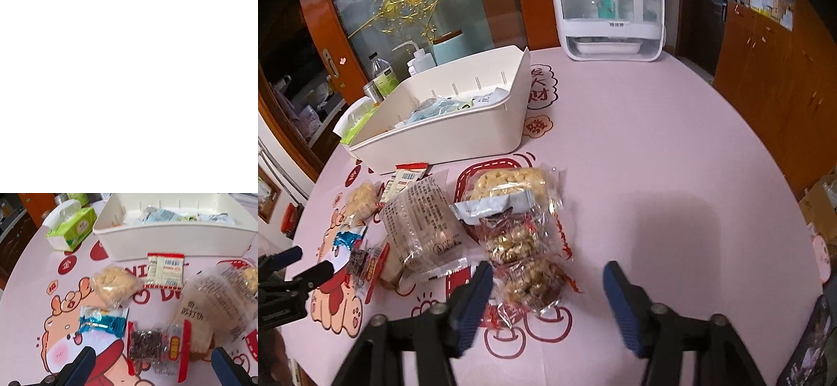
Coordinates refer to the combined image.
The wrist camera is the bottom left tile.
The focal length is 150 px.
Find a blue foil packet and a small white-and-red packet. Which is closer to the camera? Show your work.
Blue foil packet: at (103, 322), depth ≈ 21.3 cm
Small white-and-red packet: at (165, 270), depth ≈ 25.2 cm
Compare the depths: 21.3 < 25.2
Answer: blue foil packet
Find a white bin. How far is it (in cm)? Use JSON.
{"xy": [177, 240], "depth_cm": 24.2}
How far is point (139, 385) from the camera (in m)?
0.19
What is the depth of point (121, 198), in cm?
34.9
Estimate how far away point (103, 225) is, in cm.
25.9
